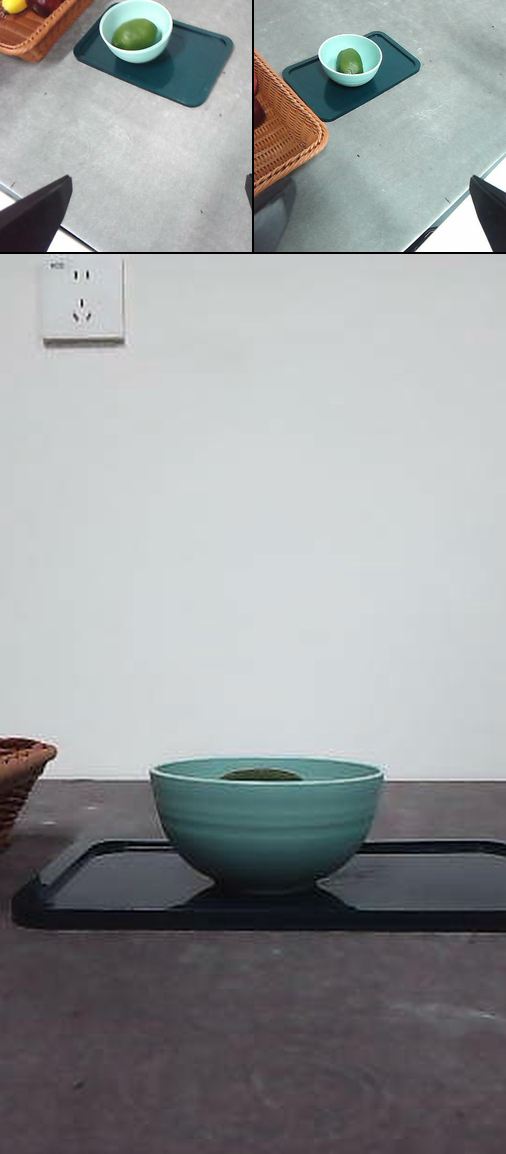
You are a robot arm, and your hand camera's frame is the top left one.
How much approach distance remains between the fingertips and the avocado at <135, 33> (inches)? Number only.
12.1
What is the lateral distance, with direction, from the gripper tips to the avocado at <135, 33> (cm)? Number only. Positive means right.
-3.7
